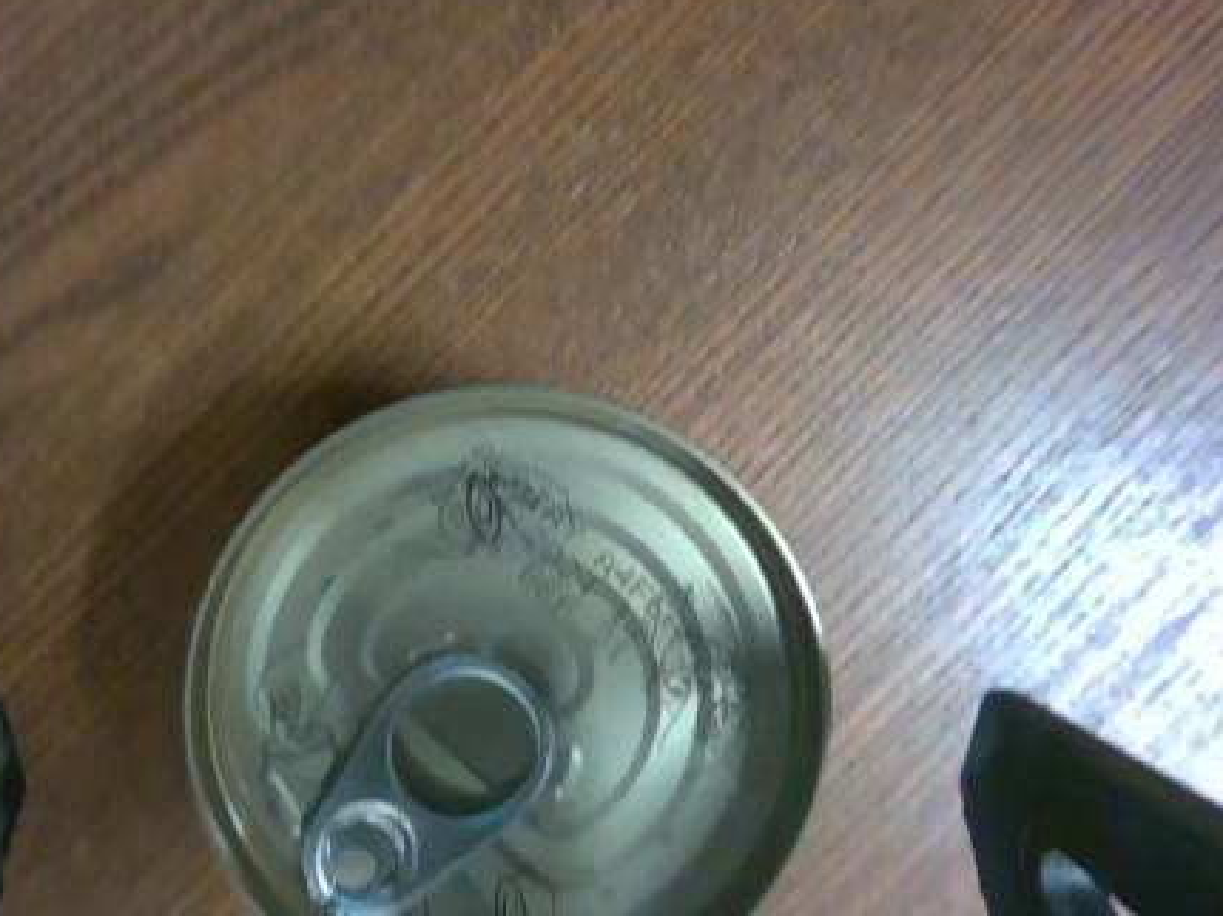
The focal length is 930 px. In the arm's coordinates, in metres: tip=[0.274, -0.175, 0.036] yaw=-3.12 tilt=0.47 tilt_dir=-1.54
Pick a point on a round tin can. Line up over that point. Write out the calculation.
Round tin can: at (507, 530)
Going straight down, the gripper lands at: (494, 697)
Gap right in the image ≈ 0.001 m
Gap up in the image ≈ 0.020 m
Image right, in the arm's axes = (cos(yaw), sin(yaw)) = (cos(-3.12), sin(-3.12)) = (-1.000, -0.022)
Image up, in the arm's axes = (-sin(yaw), cos(yaw)) = (0.022, -1.000)
Move = gap right · image right + gap up · image up = 0.001 · (-1.000, -0.022) + 0.020 · (0.022, -1.000) = (-0.001, -0.020) m
Goal = tip + move = (0.274, -0.175) + (-0.001, -0.020) = (0.273, -0.195) m
Distance to move = √((-0.001)² + (-0.020)²) = 0.02002 m
Lined up before the move (within 0.02 m)? 0.02002 ≥ 0.02, so no
